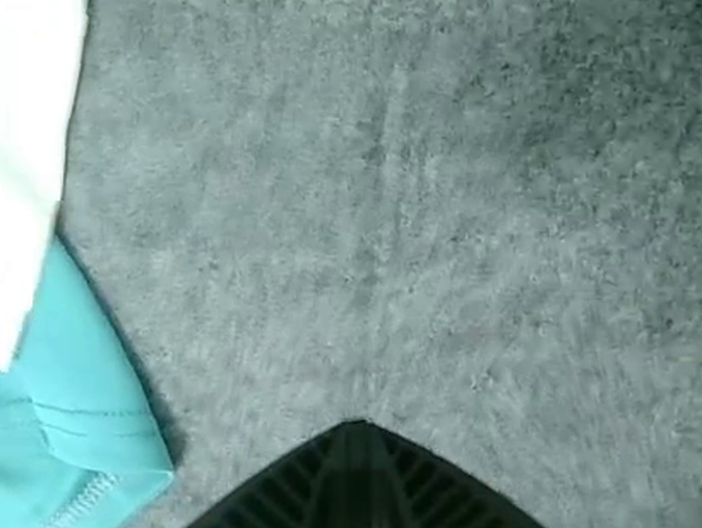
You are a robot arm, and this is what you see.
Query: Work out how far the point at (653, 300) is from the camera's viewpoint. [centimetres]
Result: 21.6 centimetres
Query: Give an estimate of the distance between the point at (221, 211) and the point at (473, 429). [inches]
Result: 3.8 inches
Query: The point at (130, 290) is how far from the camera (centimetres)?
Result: 23.1 centimetres
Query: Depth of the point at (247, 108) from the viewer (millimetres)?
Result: 216 millimetres
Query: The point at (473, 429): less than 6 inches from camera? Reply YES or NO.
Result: NO
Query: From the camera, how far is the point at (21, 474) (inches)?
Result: 9.6 inches
